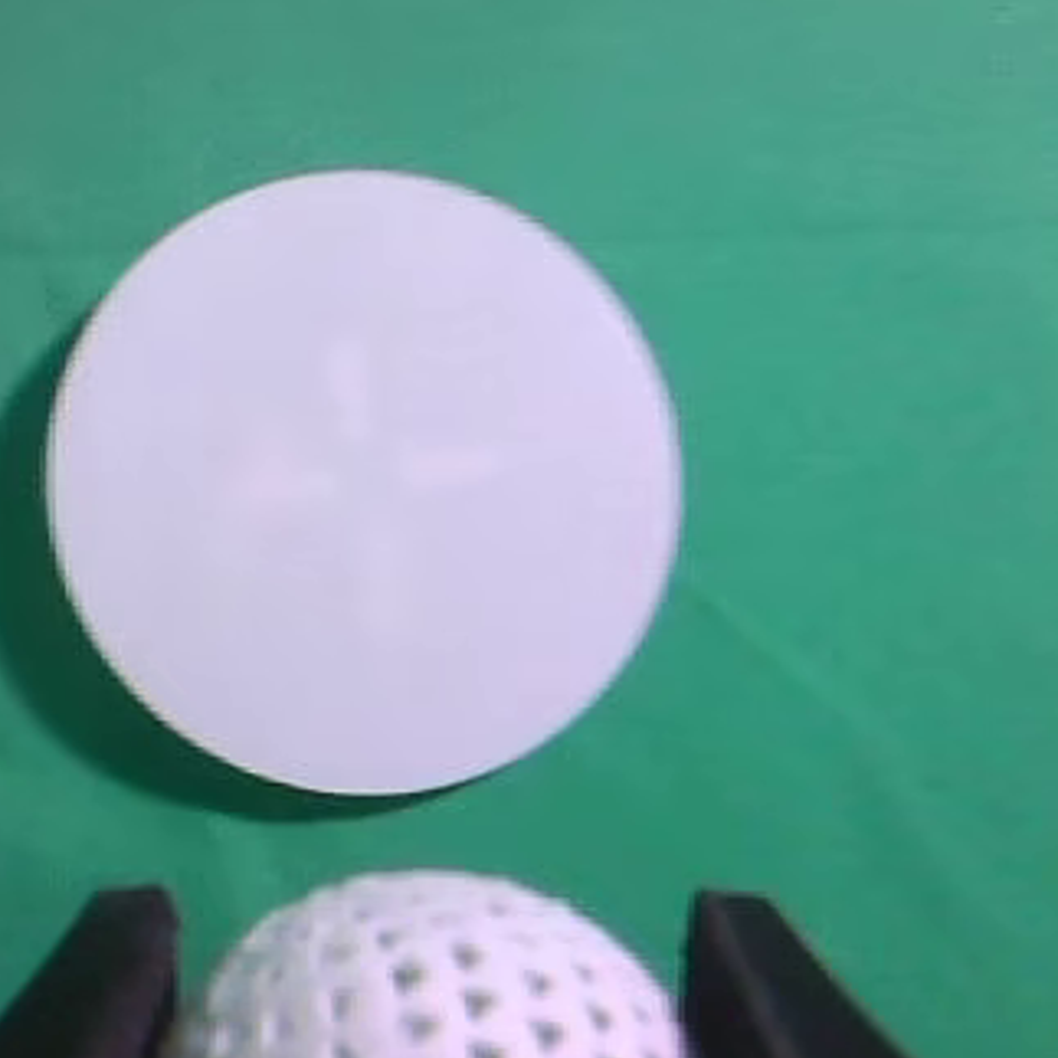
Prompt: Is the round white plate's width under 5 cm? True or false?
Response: false

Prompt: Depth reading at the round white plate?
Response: 31.0 cm

